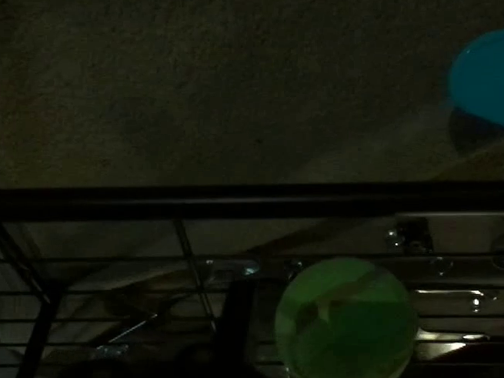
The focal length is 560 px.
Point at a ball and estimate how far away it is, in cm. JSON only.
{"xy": [346, 329], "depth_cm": 22.8}
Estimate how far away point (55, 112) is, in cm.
36.4
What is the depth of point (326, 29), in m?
0.312
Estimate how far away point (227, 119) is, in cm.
36.7
